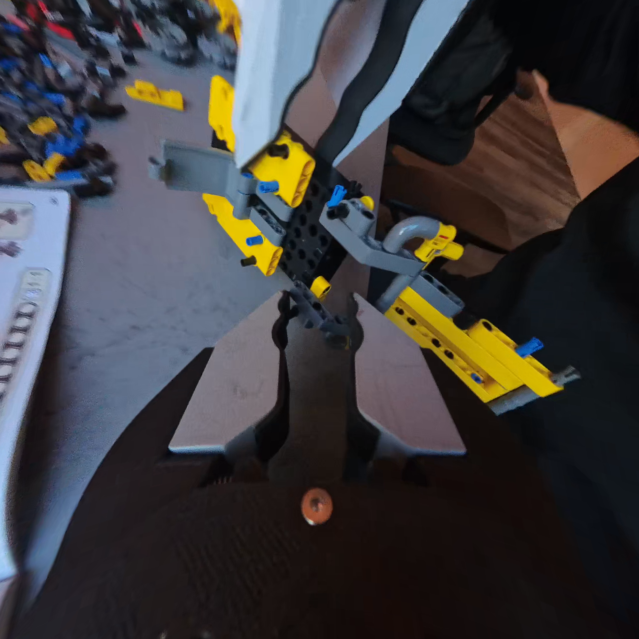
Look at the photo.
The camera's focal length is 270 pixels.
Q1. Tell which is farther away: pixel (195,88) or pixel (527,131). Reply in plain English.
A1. Pixel (527,131) is further away.

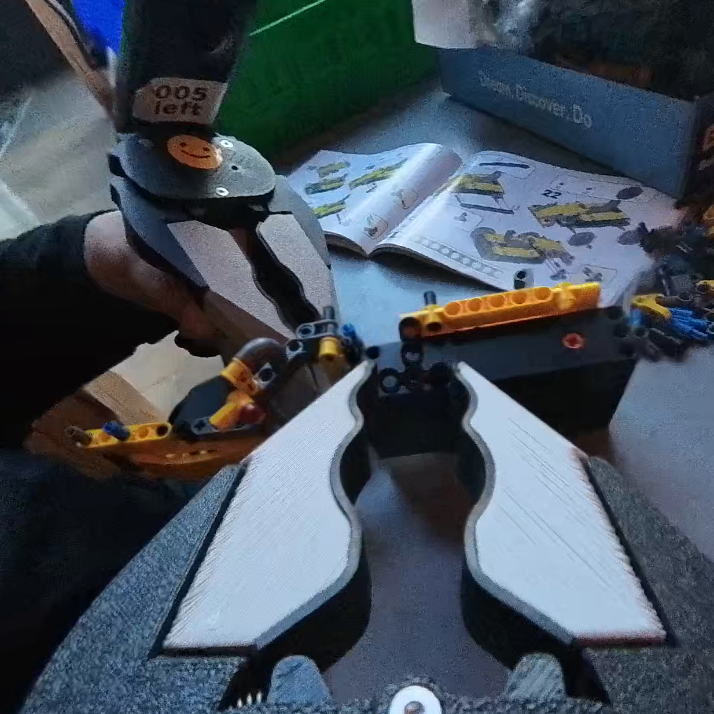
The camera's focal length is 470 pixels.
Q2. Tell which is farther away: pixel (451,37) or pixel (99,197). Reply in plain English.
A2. Pixel (99,197) is further away.

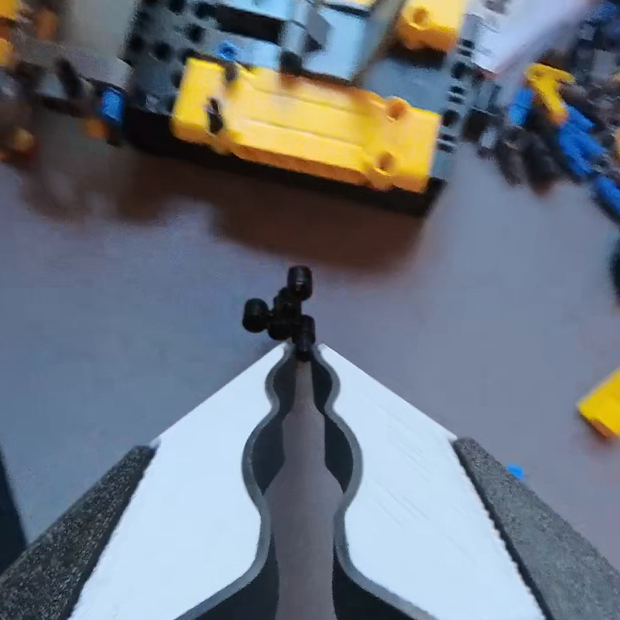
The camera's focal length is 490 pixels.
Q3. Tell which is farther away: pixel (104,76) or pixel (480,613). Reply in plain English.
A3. Pixel (104,76) is further away.

